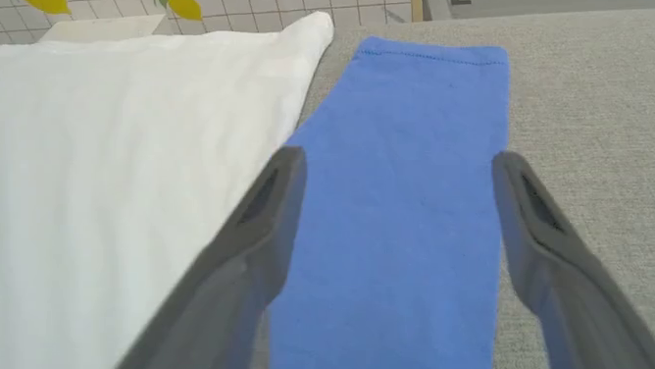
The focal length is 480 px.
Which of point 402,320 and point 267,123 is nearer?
point 402,320

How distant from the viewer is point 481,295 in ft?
0.601

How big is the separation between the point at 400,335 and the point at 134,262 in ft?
0.392

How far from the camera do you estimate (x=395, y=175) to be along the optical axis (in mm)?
230

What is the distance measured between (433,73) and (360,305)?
0.159 metres

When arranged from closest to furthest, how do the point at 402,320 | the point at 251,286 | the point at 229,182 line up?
the point at 251,286
the point at 402,320
the point at 229,182

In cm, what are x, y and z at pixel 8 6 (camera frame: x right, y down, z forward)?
(-59.3, -33.1, 91.4)

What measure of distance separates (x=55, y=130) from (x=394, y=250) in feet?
0.733

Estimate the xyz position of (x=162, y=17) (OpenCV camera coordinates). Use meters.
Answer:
(-0.302, -0.308, 0.889)

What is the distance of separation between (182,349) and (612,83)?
28.5 cm

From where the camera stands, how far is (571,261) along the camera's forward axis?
0.253 ft

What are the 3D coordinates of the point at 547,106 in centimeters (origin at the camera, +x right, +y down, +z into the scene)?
(12.4, -4.3, 25.7)

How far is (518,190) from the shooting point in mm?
92

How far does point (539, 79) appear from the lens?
0.909 feet

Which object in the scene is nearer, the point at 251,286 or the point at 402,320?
the point at 251,286

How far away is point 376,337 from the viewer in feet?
0.588

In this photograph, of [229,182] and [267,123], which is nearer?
[229,182]

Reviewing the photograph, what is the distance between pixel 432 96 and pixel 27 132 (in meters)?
0.242

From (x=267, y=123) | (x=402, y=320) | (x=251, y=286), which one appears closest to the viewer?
(x=251, y=286)

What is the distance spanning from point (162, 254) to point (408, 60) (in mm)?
180

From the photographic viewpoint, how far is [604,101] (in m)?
0.257

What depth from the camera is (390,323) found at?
182mm

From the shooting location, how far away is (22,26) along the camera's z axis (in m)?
0.946
